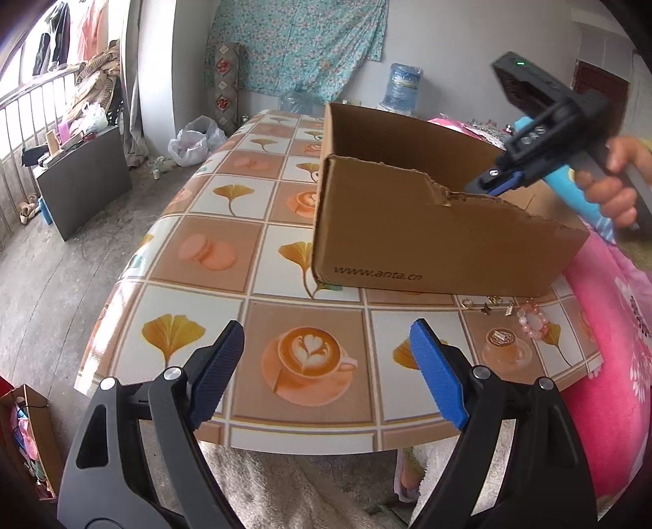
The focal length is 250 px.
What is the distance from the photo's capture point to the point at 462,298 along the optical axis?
22.6 centimetres

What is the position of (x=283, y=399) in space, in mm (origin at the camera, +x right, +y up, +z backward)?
(-29, -91, -141)

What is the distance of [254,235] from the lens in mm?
246

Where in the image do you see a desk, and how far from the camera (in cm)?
[212, 228], 24.2 cm

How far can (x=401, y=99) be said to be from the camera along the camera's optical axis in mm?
1556

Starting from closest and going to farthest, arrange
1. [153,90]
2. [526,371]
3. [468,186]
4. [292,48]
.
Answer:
1. [526,371]
2. [468,186]
3. [153,90]
4. [292,48]

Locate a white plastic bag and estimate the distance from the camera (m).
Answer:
[196, 140], 1.283 m

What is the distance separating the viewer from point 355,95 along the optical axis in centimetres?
171.2

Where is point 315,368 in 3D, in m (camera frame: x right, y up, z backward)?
(-0.009, -0.076, -0.161)

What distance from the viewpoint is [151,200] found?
1041 millimetres

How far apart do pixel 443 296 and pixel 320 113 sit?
76.87 inches

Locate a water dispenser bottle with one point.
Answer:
(401, 88)

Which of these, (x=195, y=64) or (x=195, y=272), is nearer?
(x=195, y=272)

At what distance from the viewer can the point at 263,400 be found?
13.9 cm

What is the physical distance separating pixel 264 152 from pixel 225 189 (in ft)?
0.461

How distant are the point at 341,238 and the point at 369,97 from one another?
6.720 ft

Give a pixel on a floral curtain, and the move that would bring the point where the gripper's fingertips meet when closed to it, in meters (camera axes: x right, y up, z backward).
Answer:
[298,45], offset (-0.225, 1.650, -1.237)

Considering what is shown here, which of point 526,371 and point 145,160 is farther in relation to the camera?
point 145,160

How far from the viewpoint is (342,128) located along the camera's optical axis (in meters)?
0.323

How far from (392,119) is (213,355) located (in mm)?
367

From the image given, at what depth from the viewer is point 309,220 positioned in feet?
0.912
